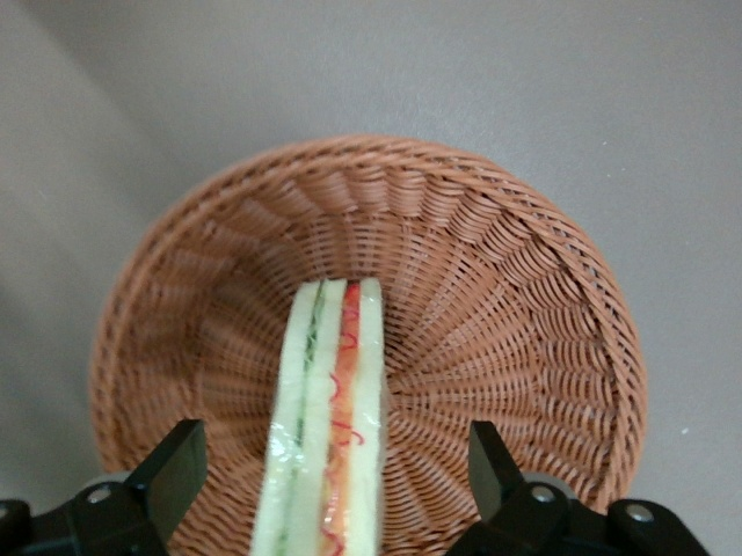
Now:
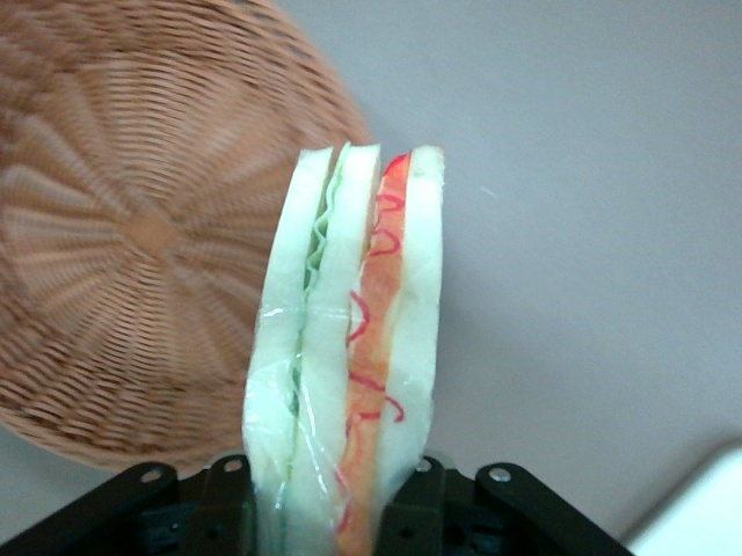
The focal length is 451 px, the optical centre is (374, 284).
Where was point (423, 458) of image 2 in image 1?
on the gripper
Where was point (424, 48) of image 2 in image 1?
[674, 290]
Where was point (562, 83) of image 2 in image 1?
out of view
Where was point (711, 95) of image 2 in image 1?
out of view
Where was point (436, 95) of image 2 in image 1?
[669, 334]
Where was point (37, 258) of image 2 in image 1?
[225, 382]
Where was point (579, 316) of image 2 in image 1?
out of view
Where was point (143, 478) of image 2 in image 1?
on the gripper
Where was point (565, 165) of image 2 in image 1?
out of view
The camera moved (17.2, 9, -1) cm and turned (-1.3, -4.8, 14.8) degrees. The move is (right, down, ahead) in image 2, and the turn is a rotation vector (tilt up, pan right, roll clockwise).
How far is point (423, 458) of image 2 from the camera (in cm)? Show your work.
In image 1: it moves with the camera, so can't triangulate
Depth ≈ 11.6 cm
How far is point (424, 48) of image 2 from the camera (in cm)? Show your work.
In image 1: (674, 290)
Lens distortion: small
Corrected for the turn = (674, 290) rotated by (1.3, 4.8, -14.8) degrees = (722, 193)
Parallax in x = 722 - 424 = 298 px
Pixels from centre = 722 - 374 = 348 px
Depth = (focal length · move right - pixels from centre · move ahead) / parallax = (451 · 17.2 - 348 · (-1)) / 298 = (7757.2 - (-348)) / 298 = 8105.2 / 298 = 27.2 cm
